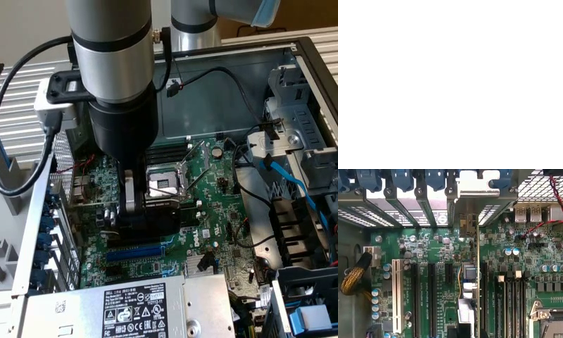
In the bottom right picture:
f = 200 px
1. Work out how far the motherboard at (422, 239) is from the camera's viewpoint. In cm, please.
~23.9 cm.
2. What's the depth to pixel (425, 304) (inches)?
~9.3 in.
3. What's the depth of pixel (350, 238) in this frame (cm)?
~20.7 cm.
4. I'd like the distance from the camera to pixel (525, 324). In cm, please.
~23.3 cm.
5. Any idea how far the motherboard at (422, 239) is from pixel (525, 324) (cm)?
~16.3 cm.
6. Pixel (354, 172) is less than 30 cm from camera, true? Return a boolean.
True
